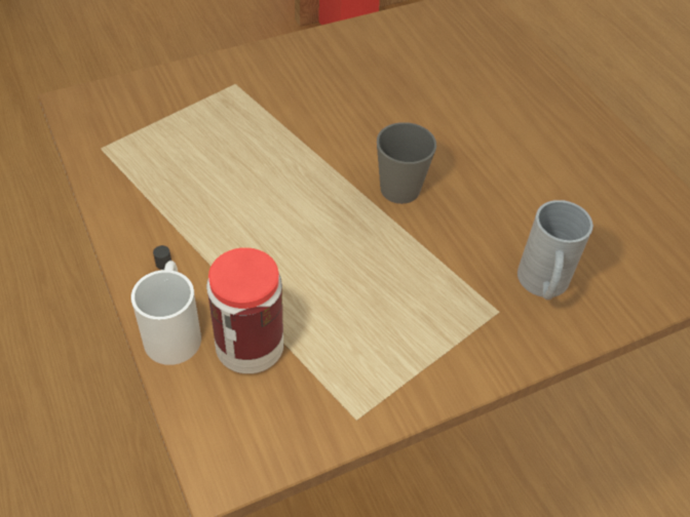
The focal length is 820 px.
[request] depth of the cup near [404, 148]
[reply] roughly 1135 millimetres
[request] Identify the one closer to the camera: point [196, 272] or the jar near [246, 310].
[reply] the jar near [246, 310]
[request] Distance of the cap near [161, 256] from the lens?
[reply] roughly 1026 millimetres
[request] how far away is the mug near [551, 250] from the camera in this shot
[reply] roughly 978 millimetres
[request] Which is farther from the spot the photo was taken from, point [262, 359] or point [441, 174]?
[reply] point [441, 174]
